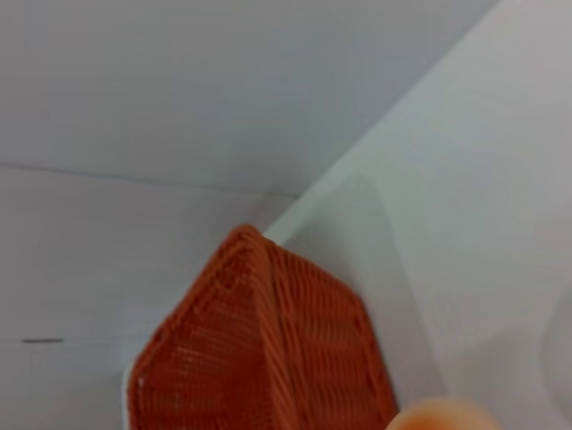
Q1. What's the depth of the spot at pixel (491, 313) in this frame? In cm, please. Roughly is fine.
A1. Somewhere near 30 cm.

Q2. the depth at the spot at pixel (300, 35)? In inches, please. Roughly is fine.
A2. It's roughly 12 in from the lens.

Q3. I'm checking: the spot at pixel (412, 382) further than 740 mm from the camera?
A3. No

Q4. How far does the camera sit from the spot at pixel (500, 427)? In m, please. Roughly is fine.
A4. It's about 0.29 m away.

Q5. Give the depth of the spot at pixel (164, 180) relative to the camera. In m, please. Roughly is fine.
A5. About 0.42 m.

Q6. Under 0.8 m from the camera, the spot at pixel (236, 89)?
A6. Yes

